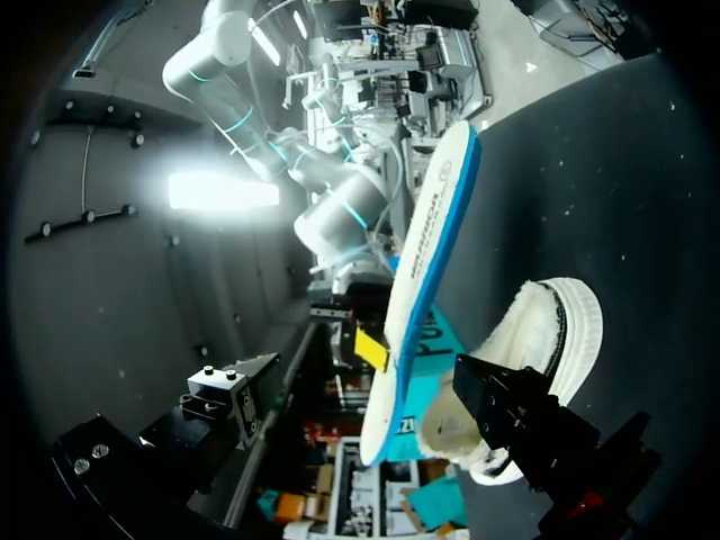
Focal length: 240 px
Need depth of the surface at (180, 294) from the camera. Answer in m.

Around 2.20m.

Which one is more distant from the lens: the surface at (253, 219) or the surface at (293, 195)?

I think the surface at (293, 195).

Where along the depth axis is the surface at (340, 189), counting from the camera (m)?

I'd estimate 0.37m.

Say which is more distant from the camera: the surface at (287, 224) or the surface at (186, 230).

It would be the surface at (287, 224).

1m: is the surface at (178, 387) farther than that from the camera? Reply YES or NO.

YES

